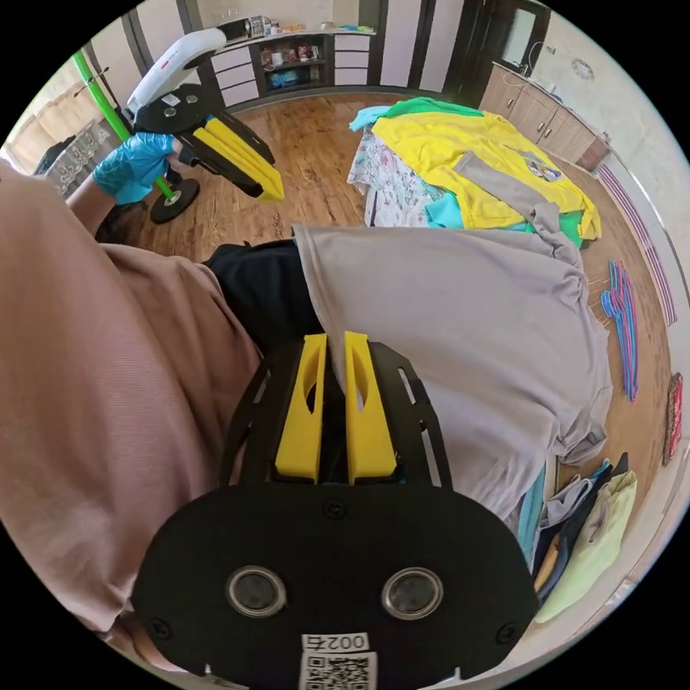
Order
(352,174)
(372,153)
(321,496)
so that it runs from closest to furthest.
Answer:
(321,496), (372,153), (352,174)

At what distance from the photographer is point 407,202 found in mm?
539

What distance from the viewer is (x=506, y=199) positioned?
1.166 ft

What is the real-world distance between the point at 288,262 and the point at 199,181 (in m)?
1.81

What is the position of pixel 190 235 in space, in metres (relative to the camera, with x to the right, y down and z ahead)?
(-0.935, -0.663, 1.031)

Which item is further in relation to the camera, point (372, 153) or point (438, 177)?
point (372, 153)

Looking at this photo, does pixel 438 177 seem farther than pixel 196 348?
Yes

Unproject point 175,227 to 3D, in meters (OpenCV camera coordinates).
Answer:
(-1.105, -0.765, 1.047)

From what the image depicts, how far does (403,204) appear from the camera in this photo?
0.56 metres

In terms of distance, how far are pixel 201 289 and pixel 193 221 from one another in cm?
140.6

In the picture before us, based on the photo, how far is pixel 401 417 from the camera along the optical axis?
0.249ft

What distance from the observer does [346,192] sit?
1122mm

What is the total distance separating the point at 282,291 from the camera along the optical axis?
213 millimetres

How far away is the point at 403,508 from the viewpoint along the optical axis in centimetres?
4.6

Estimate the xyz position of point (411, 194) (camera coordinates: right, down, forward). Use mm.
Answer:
(188, -412, 507)

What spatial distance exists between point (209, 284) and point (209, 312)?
0.120ft

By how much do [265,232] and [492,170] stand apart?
1.06 m

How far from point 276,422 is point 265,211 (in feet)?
4.42

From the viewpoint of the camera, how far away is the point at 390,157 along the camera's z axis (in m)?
0.51

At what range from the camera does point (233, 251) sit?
230 mm

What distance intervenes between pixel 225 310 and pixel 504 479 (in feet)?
1.23

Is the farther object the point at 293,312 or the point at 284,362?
the point at 293,312

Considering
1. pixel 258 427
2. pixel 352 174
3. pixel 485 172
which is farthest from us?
pixel 352 174
